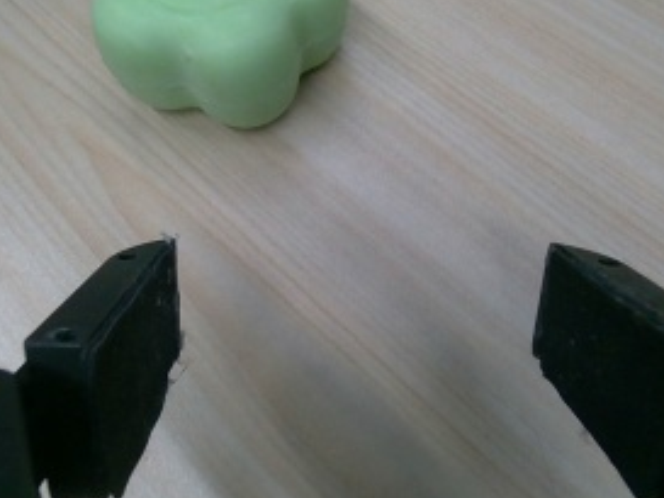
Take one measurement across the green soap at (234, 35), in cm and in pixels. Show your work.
True span ≈ 6.2 cm
Edges: (96, 35), (341, 35)
Span in the image = 341 - 96 = 245 px
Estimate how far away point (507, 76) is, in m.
0.154
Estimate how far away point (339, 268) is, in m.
0.136
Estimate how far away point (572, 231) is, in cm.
13.8
